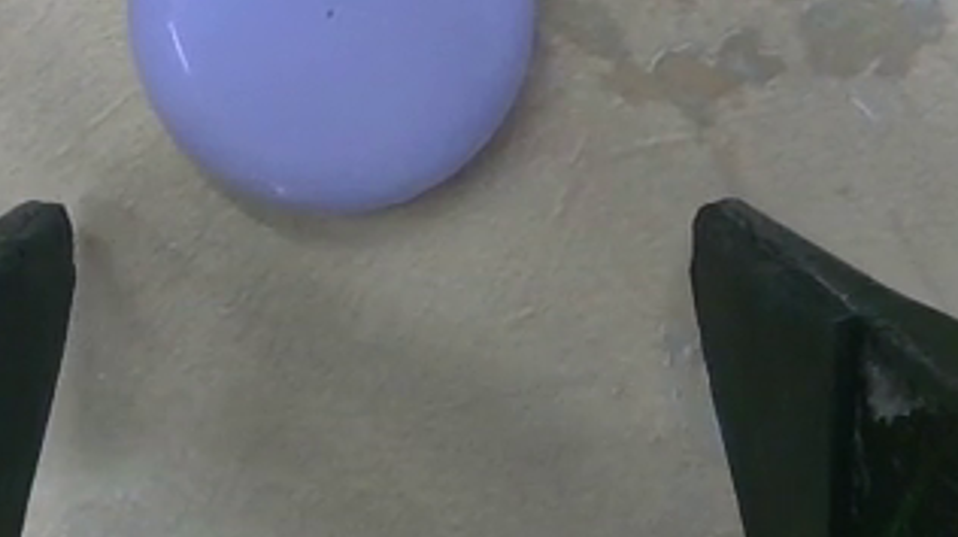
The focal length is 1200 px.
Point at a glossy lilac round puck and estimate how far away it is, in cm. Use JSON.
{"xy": [331, 4], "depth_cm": 14.0}
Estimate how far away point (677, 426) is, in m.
0.165
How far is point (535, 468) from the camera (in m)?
0.165
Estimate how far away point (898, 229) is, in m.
0.164
